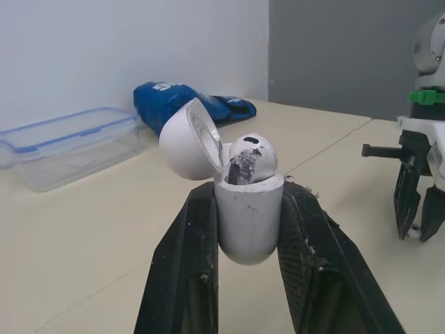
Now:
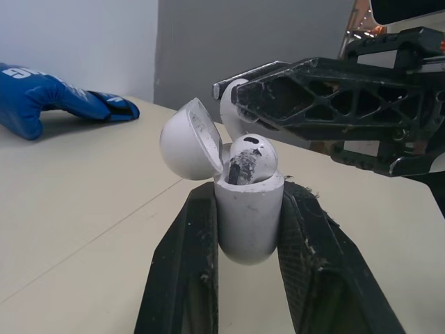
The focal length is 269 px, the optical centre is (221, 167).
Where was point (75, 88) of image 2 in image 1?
[202, 94]
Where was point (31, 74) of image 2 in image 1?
[171, 85]
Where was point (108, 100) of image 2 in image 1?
[228, 101]
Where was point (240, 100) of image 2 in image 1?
moved
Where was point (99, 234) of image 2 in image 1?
hidden
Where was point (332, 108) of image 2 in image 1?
moved
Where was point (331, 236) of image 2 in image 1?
on the gripper
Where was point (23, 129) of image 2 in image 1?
hidden
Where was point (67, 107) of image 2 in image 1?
hidden
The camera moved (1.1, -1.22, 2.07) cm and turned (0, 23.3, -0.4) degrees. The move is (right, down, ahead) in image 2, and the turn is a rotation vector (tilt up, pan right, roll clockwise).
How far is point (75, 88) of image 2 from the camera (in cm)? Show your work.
Match in image 1: (202, 94)
Lens distortion: small
With the camera's turn undone = (202, 94) rotated by (0, -23.3, 0.4) degrees = (83, 84)
Parallax in x = 83 - 75 = 8 px, too small to triangulate
Depth ~ 52.2 cm
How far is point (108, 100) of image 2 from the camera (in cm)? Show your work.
Match in image 1: (228, 101)
Lens distortion: small
With the camera's turn undone = (228, 101) rotated by (0, -23.3, 0.4) degrees = (114, 96)
Parallax in x = 114 - 108 = 6 px, too small to triangulate
Depth ~ 60.6 cm
